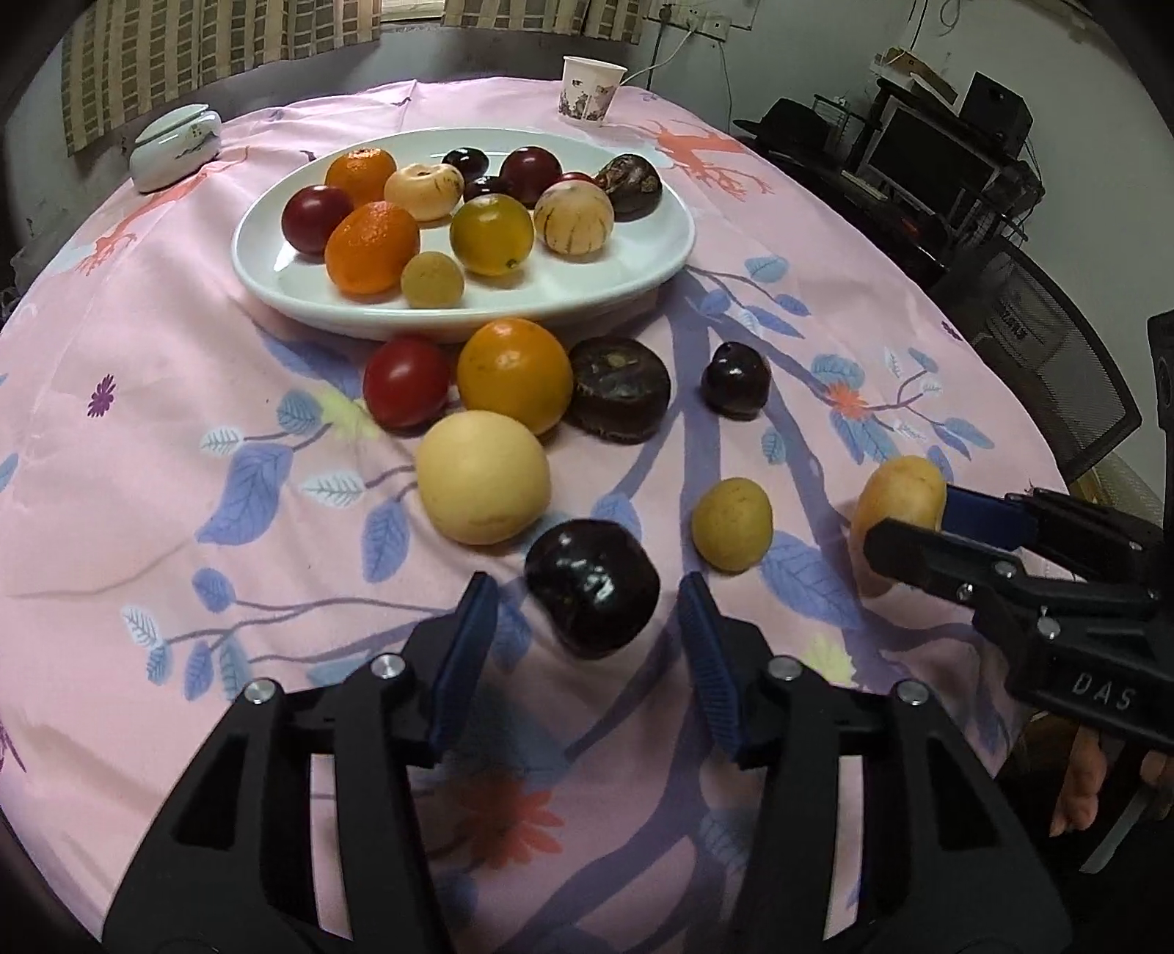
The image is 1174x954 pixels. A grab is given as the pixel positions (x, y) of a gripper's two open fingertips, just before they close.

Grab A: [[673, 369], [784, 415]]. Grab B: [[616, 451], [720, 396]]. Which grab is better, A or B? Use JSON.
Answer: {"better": "A", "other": "finger_hits_object"}

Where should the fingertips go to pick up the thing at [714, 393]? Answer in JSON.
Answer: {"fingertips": [[683, 359], [783, 420]]}

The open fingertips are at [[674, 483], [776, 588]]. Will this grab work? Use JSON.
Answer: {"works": true}

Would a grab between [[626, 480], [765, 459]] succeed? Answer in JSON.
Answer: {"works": false, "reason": "misses"}

